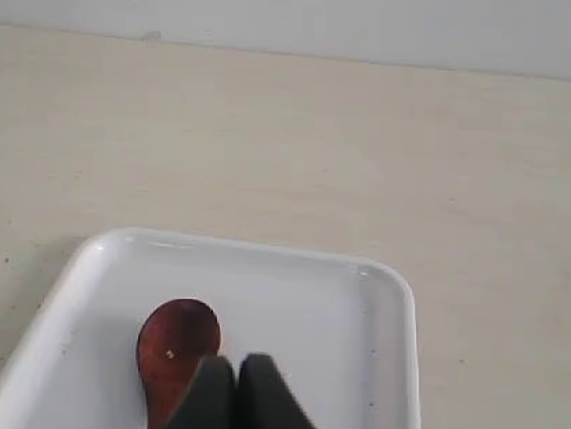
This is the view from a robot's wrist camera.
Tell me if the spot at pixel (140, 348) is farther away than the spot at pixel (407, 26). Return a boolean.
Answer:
false
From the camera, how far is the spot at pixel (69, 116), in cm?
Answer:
55.6 centimetres.
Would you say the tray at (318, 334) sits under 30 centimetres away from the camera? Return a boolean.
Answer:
false
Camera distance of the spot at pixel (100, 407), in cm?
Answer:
32.4 centimetres.
